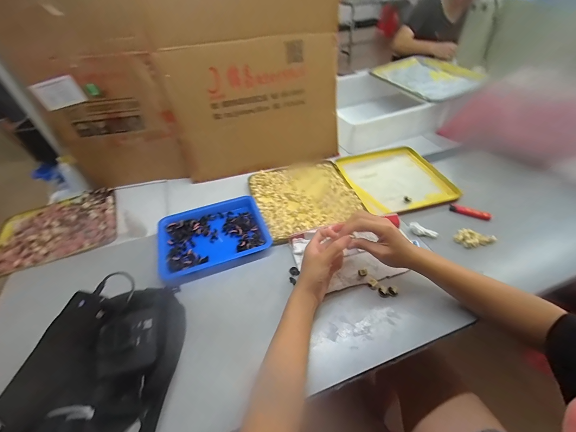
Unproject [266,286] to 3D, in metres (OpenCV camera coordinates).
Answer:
(-0.041, 0.130, 0.483)

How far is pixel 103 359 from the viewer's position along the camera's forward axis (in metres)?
0.344

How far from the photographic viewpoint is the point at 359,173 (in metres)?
0.683

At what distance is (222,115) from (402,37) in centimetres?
135.2

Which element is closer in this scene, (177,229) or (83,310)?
(83,310)

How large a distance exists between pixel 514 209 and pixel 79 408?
98.0cm

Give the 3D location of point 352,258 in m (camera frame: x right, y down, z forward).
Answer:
(0.127, 0.082, 0.508)

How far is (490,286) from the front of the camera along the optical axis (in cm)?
38.9

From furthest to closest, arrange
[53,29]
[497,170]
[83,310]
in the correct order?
[497,170], [53,29], [83,310]

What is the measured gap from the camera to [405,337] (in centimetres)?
39.9

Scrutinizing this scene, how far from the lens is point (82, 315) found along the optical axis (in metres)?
0.372

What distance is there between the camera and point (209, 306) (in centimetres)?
45.3

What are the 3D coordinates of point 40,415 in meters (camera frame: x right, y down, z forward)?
(-0.297, 0.239, 0.313)

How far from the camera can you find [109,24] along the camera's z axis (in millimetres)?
470

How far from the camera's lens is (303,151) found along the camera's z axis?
0.878 meters

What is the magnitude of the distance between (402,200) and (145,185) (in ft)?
2.172

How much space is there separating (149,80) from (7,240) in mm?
466

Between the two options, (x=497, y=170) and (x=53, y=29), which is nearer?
(x=53, y=29)

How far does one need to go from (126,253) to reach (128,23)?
0.438m

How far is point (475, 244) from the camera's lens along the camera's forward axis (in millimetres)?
506

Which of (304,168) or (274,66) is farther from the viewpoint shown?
(304,168)

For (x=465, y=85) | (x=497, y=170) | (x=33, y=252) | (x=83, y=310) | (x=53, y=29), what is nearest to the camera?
(x=83, y=310)

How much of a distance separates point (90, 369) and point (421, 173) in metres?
0.754
